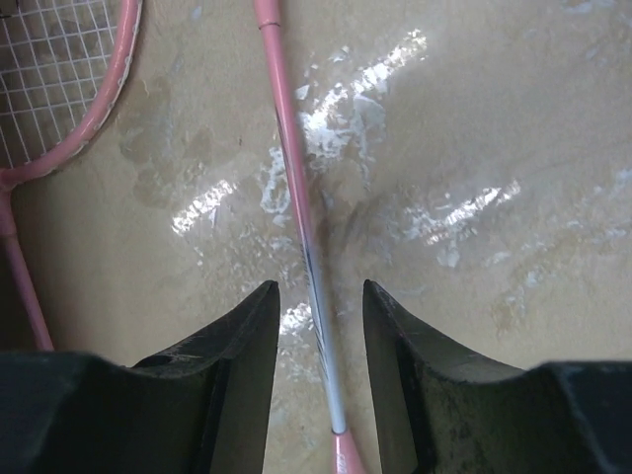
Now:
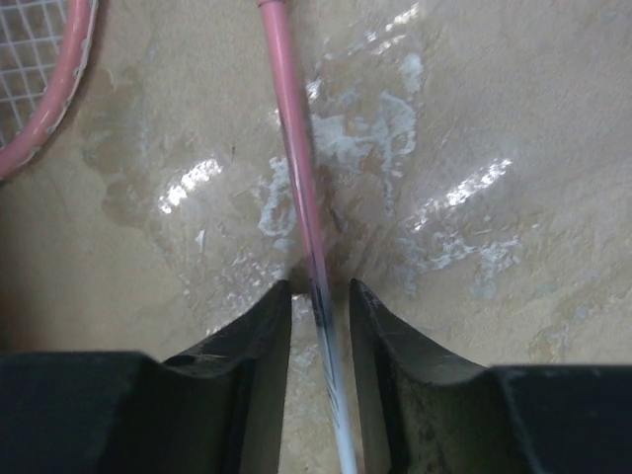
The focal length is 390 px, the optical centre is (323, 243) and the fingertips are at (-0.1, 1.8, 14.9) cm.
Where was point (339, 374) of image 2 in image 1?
[328, 336]
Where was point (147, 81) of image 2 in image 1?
[173, 88]
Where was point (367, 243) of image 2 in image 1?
[350, 218]
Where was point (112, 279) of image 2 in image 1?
[139, 253]
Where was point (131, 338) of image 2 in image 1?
[153, 305]
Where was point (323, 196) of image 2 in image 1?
[312, 178]
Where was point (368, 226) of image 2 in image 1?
[350, 203]
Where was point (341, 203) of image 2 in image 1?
[327, 185]
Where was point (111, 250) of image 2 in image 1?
[139, 227]
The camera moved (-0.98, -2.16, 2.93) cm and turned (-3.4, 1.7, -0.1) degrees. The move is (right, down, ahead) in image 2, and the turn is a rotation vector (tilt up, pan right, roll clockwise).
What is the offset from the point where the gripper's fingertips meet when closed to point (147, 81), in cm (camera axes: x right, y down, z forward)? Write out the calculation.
In image 1: (173, 88)
Lens distortion: small
With the camera's turn undone = (173, 88) rotated by (3.4, -1.7, 0.1) degrees = (156, 58)
Shift in y = 58 - 81 = -23 px
Pixels from centre = 58 - 243 = -185 px
Depth = (focal length * move down - pixels from centre * move ahead) / shift = (390 * (-2.16) - (-185) * 2.93) / (-23) = (-842.4 - (-542.05)) / (-23) = -300.35 / (-23) = 13.1 cm
Right of the camera ≈ -6.0 cm
Down from the camera ≈ -5.5 cm
From the fingertips = (right, down, depth) - fingertips = (-6.0, -5.5, 13.1) - (-0.1, 1.8, 14.9) = (-5.9, -7.3, -1.8) cm
Is that point where the fingertips would close? no
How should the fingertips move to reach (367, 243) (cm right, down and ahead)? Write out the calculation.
In image 1: (350, 218)
Lens distortion: small
With the camera's turn undone = (350, 218) rotated by (3.4, -1.7, 0.1) degrees = (339, 195)
Shift in y = 195 - 243 = -48 px
Pixels from centre = 195 - 243 = -48 px
Depth = (focal length * move down - pixels from centre * move ahead) / shift = (390 * (-2.16) - (-48) * 2.93) / (-48) = (-842.4 - (-140.64)) / (-48) = -701.76 / (-48) = 14.6 cm
Right of the camera = (x - centre x) * depth / focal length = (367 - 323) * 14.6 / 390 = 1.6 cm
Down from the camera = (y - centre y) * depth / focal length = (243 - 243) * 14.6 / 390 = 0.0 cm
From the fingertips = (right, down, depth) - fingertips = (1.6, 0.0, 14.6) - (-0.1, 1.8, 14.9) = (1.7, -1.8, -0.3) cm
Is that point where the fingertips would close? maybe
